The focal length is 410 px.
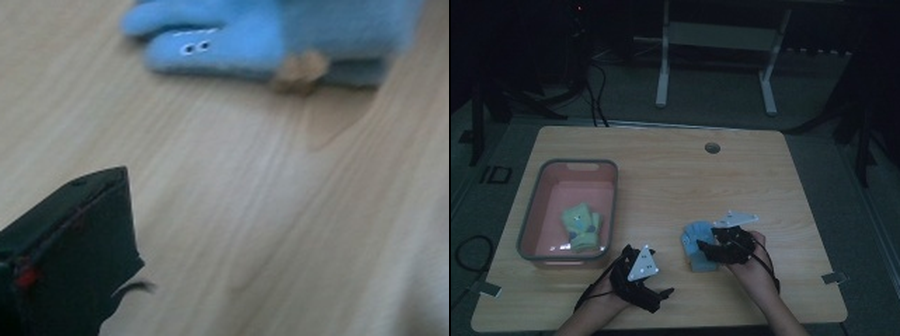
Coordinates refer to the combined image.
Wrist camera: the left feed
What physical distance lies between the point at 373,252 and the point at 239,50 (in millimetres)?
99

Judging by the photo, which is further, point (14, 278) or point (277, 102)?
point (277, 102)

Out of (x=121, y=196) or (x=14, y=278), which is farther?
(x=121, y=196)

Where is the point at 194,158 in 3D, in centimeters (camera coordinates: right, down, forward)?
(-1.1, -0.4, 15.7)

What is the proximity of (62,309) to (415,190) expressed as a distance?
0.366 feet

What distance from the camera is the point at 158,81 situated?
0.184m

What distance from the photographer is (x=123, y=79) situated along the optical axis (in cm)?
18.8

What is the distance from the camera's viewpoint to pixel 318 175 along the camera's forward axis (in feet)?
0.469

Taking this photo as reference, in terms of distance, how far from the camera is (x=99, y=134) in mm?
172

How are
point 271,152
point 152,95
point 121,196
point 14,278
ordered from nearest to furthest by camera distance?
point 14,278 < point 121,196 < point 271,152 < point 152,95

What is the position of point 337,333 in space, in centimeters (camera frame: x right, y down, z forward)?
(3.2, 4.7, 11.2)

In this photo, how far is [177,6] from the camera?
0.189 meters

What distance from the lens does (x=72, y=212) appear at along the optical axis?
75 mm

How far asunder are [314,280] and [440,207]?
0.050 meters

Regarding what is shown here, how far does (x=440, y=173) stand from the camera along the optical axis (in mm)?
134

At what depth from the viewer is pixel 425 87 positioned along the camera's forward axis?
15.7cm

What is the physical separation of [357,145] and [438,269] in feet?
0.172
